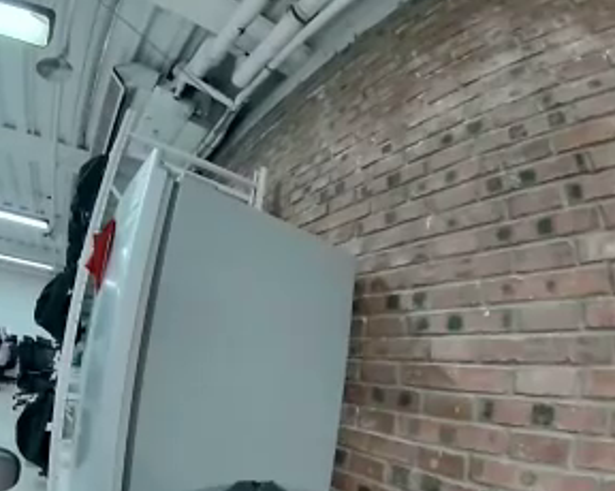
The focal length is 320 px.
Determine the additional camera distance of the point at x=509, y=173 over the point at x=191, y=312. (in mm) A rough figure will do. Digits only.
164
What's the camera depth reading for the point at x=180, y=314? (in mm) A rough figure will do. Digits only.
500
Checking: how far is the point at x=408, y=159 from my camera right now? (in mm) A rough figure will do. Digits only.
917
